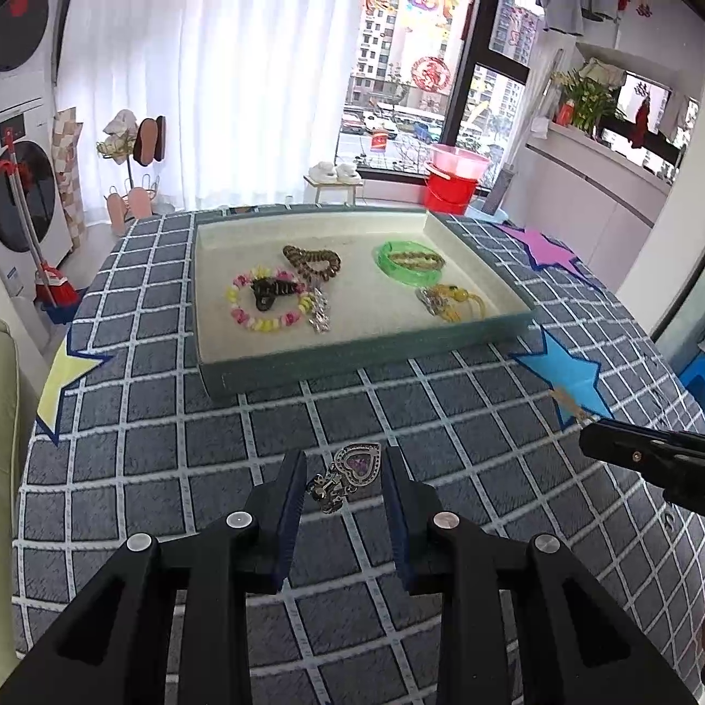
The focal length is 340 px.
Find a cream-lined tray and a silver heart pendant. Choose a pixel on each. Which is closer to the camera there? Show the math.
Cream-lined tray: pixel (220, 253), depth ≈ 31.8 cm
Silver heart pendant: pixel (356, 461), depth ≈ 13.0 cm
Compare the depths: 13.0 < 31.8
Closer to the camera: silver heart pendant
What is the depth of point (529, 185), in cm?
163.8
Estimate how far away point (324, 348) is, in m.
0.207
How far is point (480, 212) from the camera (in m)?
1.840
